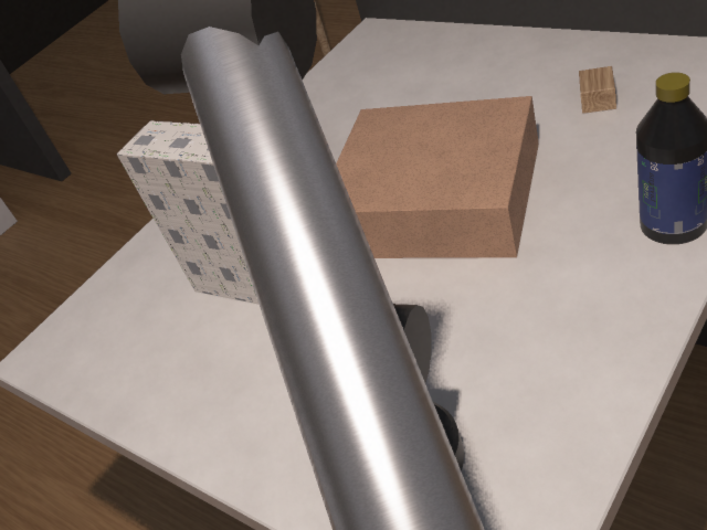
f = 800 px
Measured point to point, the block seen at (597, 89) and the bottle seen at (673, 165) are 28.0 cm apart.
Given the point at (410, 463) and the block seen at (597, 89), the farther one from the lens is the block seen at (597, 89).
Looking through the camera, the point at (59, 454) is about 175.4 cm away.
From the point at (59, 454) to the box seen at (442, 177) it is 124.3 cm.
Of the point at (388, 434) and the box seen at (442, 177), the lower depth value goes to the point at (388, 434).
